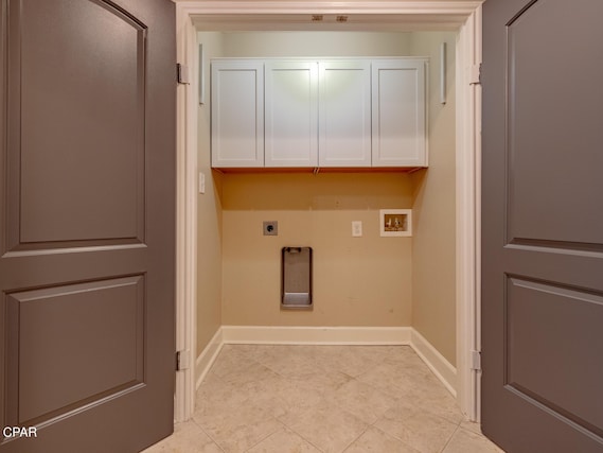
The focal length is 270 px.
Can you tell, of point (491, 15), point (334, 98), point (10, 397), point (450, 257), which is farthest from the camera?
point (334, 98)

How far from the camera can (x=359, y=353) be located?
2.11 m

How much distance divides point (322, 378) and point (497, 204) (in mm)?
1438

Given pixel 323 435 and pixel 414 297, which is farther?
pixel 414 297

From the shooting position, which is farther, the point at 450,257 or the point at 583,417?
the point at 450,257

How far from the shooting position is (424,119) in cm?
198

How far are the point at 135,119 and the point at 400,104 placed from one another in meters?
1.73

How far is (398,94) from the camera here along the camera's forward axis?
6.52 feet

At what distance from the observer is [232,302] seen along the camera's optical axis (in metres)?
2.32

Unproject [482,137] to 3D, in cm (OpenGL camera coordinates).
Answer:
(87, 43, -128)

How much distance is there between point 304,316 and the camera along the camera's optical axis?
232 centimetres

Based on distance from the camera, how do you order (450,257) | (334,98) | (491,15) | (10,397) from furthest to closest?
(334,98)
(450,257)
(491,15)
(10,397)

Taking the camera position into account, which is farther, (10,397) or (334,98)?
(334,98)

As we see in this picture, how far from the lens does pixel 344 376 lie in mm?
1783

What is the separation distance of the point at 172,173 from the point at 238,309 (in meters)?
1.44

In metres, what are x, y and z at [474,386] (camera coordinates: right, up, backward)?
(0.87, -0.80, -1.34)

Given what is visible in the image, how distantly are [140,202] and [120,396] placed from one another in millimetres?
819

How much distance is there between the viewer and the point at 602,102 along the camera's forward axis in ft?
2.86

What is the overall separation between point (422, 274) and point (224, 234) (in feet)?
5.47

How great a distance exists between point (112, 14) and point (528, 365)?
2.22 m

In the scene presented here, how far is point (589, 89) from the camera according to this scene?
2.95 ft

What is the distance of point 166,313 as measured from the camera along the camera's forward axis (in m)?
1.25

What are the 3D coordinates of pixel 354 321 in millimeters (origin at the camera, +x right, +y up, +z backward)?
(456, -825, -2302)
